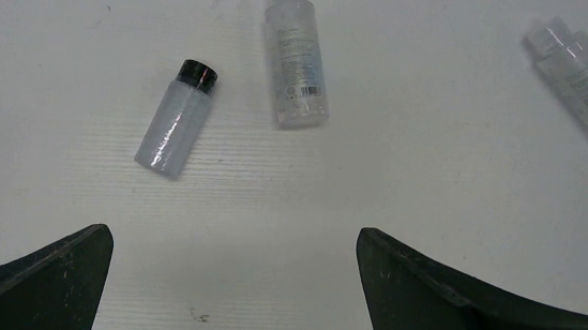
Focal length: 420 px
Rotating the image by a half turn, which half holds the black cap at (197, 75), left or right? right
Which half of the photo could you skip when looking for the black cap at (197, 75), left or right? right
